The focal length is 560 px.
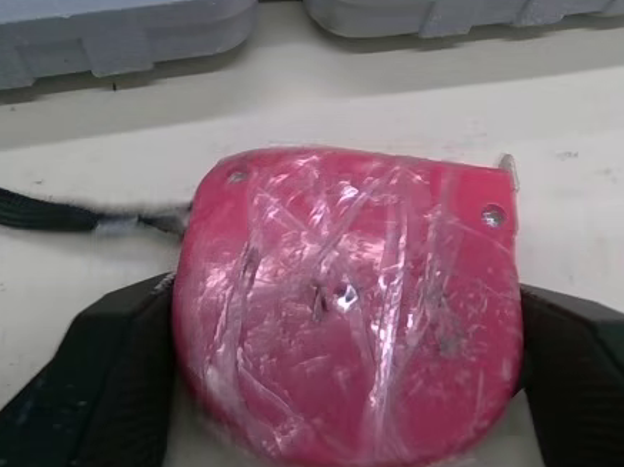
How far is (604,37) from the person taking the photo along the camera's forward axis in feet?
0.479

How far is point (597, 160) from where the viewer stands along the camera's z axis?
127mm

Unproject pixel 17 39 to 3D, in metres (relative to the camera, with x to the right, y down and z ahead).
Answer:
(-0.056, -0.037, 0.106)

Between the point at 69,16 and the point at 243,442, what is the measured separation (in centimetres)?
8.3

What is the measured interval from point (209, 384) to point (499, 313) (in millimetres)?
45

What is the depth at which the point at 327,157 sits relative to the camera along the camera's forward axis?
0.097 meters

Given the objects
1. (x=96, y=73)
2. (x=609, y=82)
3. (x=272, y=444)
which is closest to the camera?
(x=272, y=444)

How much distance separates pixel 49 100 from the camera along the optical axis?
0.122m

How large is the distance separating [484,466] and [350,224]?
0.151ft

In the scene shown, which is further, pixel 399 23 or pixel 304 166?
pixel 399 23

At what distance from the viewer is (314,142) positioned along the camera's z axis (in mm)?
122

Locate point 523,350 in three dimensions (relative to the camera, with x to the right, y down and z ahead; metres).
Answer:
(0.033, 0.019, 0.088)

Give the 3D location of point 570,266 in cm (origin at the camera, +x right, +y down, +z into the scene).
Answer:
(5.2, 0.7, 11.3)

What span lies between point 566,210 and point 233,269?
0.075 metres

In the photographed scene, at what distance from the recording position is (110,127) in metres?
0.119

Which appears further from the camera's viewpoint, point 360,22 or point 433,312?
point 360,22

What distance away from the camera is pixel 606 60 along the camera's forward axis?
0.142 metres

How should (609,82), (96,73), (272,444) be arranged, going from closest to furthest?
(272,444)
(96,73)
(609,82)

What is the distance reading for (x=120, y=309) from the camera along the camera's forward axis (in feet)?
0.265

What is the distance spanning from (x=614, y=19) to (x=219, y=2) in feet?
0.350

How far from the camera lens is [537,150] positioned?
5.00 inches
